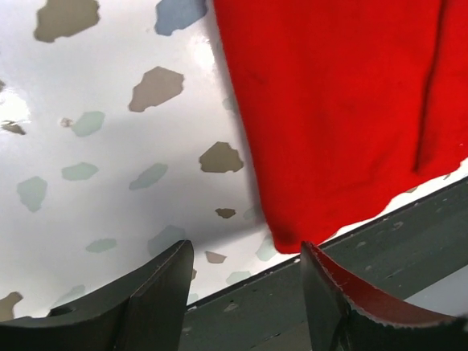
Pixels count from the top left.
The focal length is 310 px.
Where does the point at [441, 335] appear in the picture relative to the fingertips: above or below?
The point at [441, 335] appears below the fingertips in the picture.

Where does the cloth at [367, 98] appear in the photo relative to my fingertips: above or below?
The cloth at [367, 98] appears above the fingertips in the photo.

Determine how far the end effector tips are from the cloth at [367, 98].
Distance from the claw tips to the cloth is estimated at 8.9 cm.

